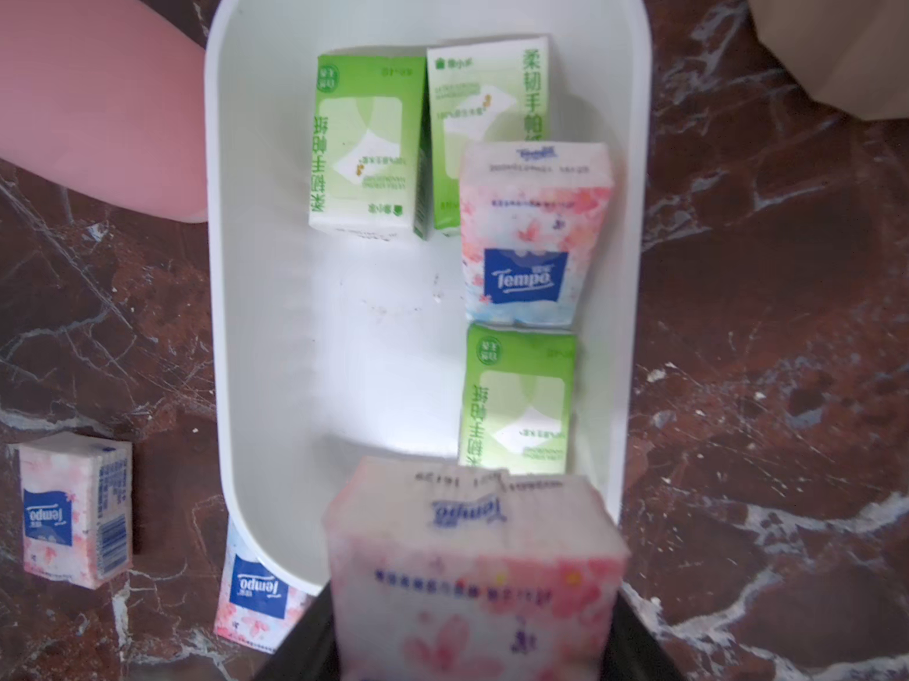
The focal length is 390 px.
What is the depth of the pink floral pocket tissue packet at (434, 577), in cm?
6.5
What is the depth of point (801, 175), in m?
0.190
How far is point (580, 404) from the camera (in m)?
0.184
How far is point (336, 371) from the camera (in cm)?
22.2
